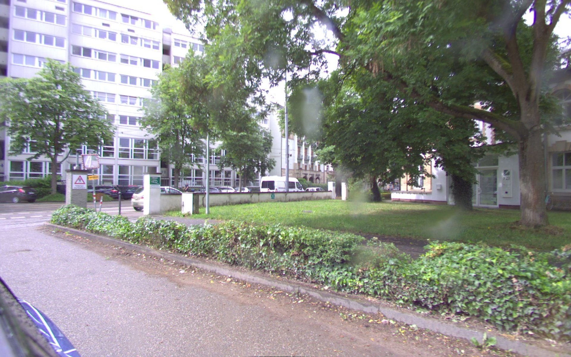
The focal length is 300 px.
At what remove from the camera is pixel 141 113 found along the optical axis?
42186 millimetres

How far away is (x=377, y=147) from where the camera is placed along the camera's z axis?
11484mm

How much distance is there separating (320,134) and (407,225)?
16.2ft

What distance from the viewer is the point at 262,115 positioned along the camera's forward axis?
1071 centimetres

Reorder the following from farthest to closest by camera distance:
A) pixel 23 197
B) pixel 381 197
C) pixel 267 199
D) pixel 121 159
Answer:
pixel 121 159, pixel 23 197, pixel 381 197, pixel 267 199

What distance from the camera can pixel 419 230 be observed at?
7398mm

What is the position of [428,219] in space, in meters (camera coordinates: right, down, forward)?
(4.63, 1.29, 9.34)

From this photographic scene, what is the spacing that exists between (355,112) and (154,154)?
3732 centimetres

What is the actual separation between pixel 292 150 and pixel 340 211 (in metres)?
56.3

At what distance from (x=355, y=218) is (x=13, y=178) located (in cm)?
4136

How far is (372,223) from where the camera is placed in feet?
29.0

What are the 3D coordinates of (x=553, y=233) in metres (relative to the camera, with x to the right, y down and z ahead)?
(5.94, 1.20, 6.46)

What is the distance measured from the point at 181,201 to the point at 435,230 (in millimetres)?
11483

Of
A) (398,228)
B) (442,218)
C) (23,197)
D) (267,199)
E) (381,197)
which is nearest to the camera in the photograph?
(398,228)

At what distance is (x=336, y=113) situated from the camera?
12.6 meters

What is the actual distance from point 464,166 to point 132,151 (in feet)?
135

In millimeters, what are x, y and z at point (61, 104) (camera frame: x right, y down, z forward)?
(-19613, -6323, 26503)

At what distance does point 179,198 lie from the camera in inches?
575

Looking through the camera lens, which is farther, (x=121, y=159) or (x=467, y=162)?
(x=121, y=159)

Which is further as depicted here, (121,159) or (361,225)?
(121,159)

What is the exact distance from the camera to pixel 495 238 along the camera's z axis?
626 cm

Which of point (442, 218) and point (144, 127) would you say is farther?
point (144, 127)

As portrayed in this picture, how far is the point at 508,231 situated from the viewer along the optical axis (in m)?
6.91
